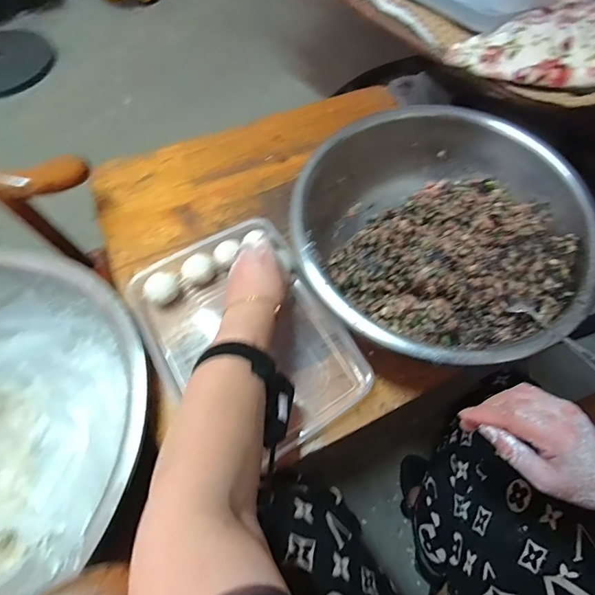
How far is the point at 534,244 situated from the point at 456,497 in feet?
1.163

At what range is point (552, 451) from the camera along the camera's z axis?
30.8 cm

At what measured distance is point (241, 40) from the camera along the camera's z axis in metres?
1.670

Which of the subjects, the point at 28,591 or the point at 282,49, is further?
the point at 282,49

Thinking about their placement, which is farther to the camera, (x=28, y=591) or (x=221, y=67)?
(x=221, y=67)

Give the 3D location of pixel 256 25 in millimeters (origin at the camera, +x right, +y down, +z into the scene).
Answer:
(-153, -1115, 1666)

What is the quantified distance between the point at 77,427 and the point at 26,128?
133.5 cm

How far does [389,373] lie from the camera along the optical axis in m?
0.548

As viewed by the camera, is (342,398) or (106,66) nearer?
(342,398)

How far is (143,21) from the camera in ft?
5.779

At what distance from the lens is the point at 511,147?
0.563 meters

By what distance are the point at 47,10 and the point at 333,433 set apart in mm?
2205

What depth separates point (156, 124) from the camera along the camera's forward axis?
5.220ft

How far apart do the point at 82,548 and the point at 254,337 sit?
0.907ft

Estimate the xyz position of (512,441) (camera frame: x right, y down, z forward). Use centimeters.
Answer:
(18.4, 12.2, 33.4)

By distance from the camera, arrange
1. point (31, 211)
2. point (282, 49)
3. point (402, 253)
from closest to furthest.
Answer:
1. point (402, 253)
2. point (31, 211)
3. point (282, 49)

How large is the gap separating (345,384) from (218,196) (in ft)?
1.220

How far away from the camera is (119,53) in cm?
168.1

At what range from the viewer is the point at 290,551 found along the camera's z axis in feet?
1.170

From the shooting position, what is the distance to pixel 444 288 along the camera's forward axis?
0.467 m

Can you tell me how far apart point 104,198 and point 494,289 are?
1.974 ft

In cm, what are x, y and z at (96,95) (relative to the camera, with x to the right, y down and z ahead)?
(-72.8, -75.4, 161.0)

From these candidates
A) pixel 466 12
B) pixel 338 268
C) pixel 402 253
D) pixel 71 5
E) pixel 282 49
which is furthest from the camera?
pixel 71 5
